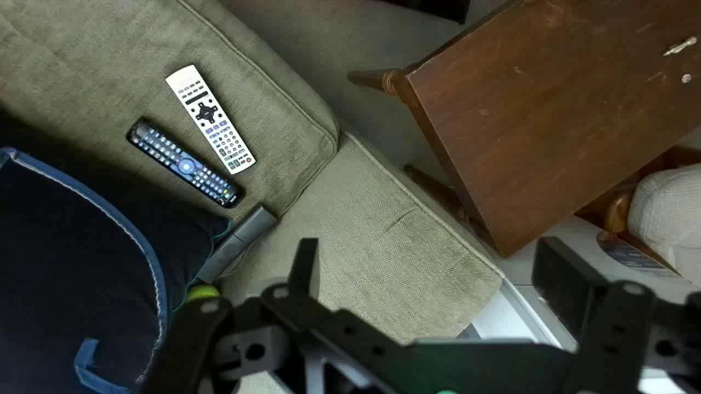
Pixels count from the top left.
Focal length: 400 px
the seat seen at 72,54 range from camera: 0.622 metres.
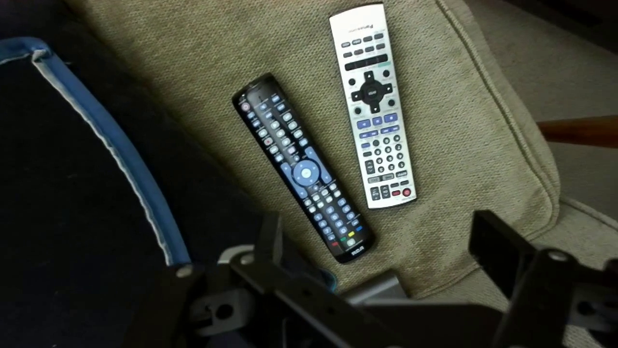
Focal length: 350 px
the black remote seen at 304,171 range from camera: 0.341 metres.
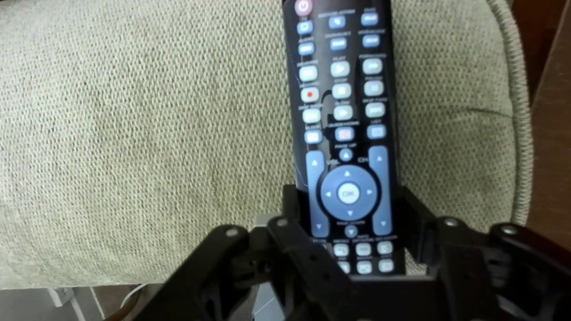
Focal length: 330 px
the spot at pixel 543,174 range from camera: 0.305 metres.
